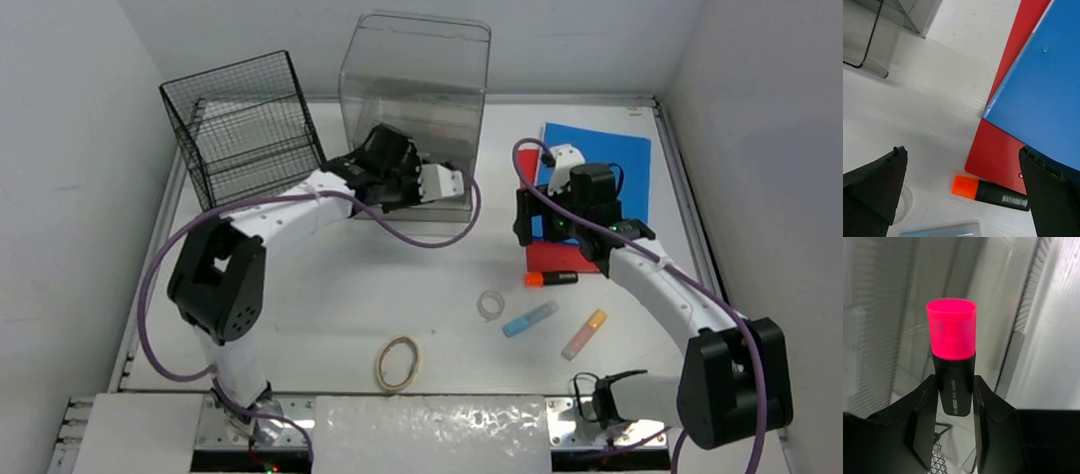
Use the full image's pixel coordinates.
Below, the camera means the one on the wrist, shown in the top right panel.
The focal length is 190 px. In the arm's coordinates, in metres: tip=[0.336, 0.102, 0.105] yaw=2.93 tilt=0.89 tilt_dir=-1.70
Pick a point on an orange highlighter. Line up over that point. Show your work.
Orange highlighter: pixel (989, 192)
Spot straight below the gripper: (972, 140)
Offset right in the picture ≈ 0.021 m
Offset up in the picture ≈ -0.066 m
Picture right, in the arm's axes = (cos(yaw), sin(yaw)) = (cos(2.93), sin(2.93)) = (-0.978, 0.210)
Picture up, in the arm's axes = (-sin(yaw), cos(yaw)) = (-0.210, -0.978)
Move = offset right · picture right + offset up · picture up = 0.021 · (-0.978, 0.210) + (-0.066) · (-0.210, -0.978) = (-0.007, 0.069) m
New position = tip + move = (0.336, 0.102) + (-0.007, 0.069) = (0.329, 0.171) m
Length of the move = √((-0.007)² + 0.069²) = 0.069 m
Already lined up (within 0.02 m)? 0.069 ≥ 0.02, so no
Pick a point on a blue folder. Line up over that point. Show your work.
Blue folder: pixel (1060, 84)
Spot straight below the gripper: (972, 140)
Offset right in the picture ≈ 0.115 m
Offset up in the picture ≈ 0.072 m
Picture right, in the arm's axes = (cos(yaw), sin(yaw)) = (cos(2.93), sin(2.93)) = (-0.978, 0.210)
Picture up, in the arm's axes = (-sin(yaw), cos(yaw)) = (-0.210, -0.978)
Move = offset right · picture right + offset up · picture up = 0.115 · (-0.978, 0.210) + 0.072 · (-0.210, -0.978) = (-0.128, -0.046) m
New position = tip + move = (0.336, 0.102) + (-0.128, -0.046) = (0.208, 0.056) m
Length of the move = √((-0.128)² + (-0.046)²) = 0.136 m
Already lined up (within 0.02 m)? 0.136 ≥ 0.02, so no
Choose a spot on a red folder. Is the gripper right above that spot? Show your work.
Red folder: pixel (999, 158)
Spot straight below the gripper: (972, 140)
Offset right in the picture ≈ 0.037 m
Offset up in the picture ≈ -0.023 m
Picture right, in the arm's axes = (cos(yaw), sin(yaw)) = (cos(2.93), sin(2.93)) = (-0.978, 0.210)
Picture up, in the arm's axes = (-sin(yaw), cos(yaw)) = (-0.210, -0.978)
Move = offset right · picture right + offset up · picture up = 0.037 · (-0.978, 0.210) + (-0.023) · (-0.210, -0.978) = (-0.031, 0.030) m
New position = tip + move = (0.336, 0.102) + (-0.031, 0.030) = (0.305, 0.132) m
Length of the move = √((-0.031)² + 0.030²) = 0.043 m
Lined up (within 0.02 m)? 0.043 ≥ 0.02, so no
